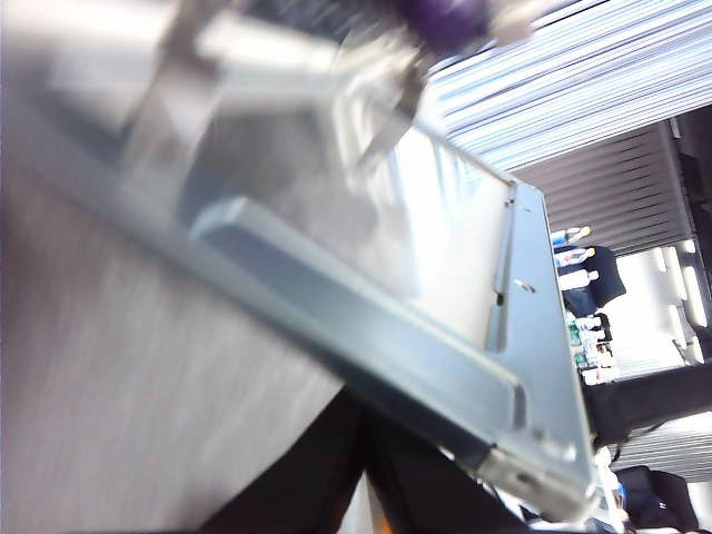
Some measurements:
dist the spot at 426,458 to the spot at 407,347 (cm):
2.5
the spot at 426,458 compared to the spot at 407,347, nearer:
spot at 426,458
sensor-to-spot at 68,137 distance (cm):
16.6
